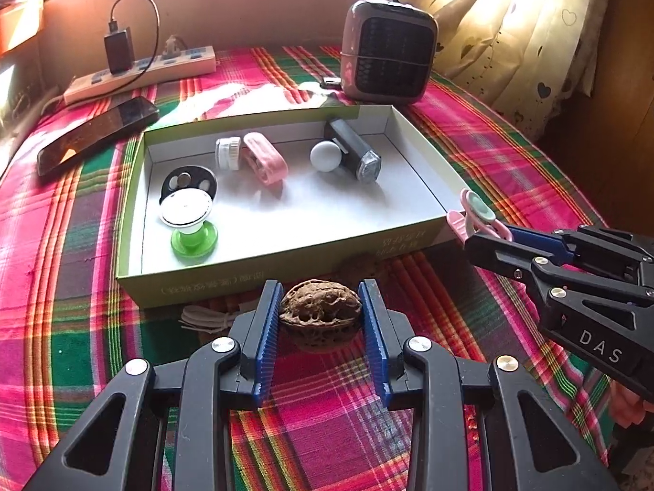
**If this image were a map with north pointing up, which of the brown walnut at (321, 311) or the pink clip at (265, 156) would lie further north? Format: JSON**
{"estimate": "the pink clip"}

**Would denying that the white ball at (326, 156) is to the left of the green-footed white disc at (188, 218) be a mistake? Format: JSON**
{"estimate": "no"}

**If the white cap at (228, 152) and the dark cylinder at (353, 151) swapped places, on which side of the white cap at (228, 152) would the dark cylinder at (353, 151) then be in the image, left or right? Format: JSON**
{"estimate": "left"}

**If air were blown at the white cap at (228, 152) from the outside inward toward the photo's middle, which way would the white cap at (228, 152) be pushed, right or left? Format: JSON**
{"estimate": "right"}

